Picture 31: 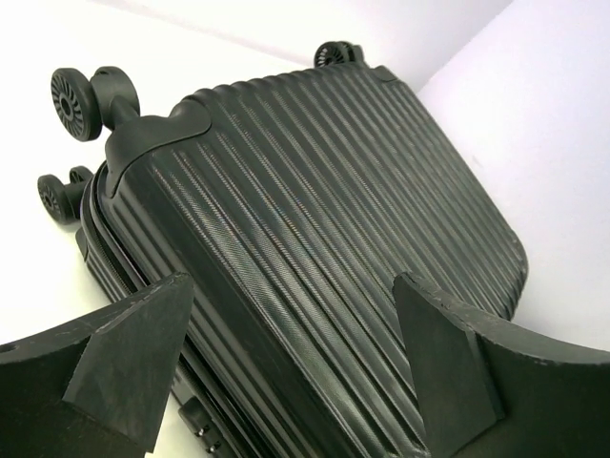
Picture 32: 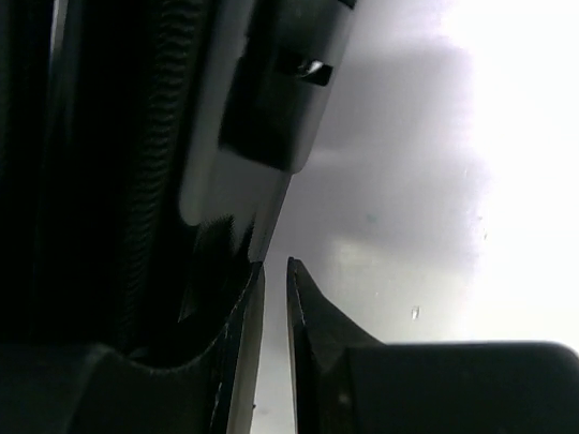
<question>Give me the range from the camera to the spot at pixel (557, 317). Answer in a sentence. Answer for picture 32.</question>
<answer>Its depth is about 6.5 inches.</answer>
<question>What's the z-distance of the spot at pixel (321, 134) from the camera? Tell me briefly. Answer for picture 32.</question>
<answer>Maybe 6.9 inches.</answer>
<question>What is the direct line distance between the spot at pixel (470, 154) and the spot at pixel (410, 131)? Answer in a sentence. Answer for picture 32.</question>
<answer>I'd say 0.9 inches.</answer>
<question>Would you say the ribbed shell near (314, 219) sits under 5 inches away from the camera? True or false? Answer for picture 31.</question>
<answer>False.</answer>
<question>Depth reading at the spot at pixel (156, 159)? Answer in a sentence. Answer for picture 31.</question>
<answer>That's 9.4 inches.</answer>
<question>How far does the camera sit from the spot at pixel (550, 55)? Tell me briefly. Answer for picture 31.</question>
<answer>29.5 inches.</answer>
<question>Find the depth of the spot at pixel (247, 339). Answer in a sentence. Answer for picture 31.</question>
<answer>Its depth is about 9.3 inches.</answer>
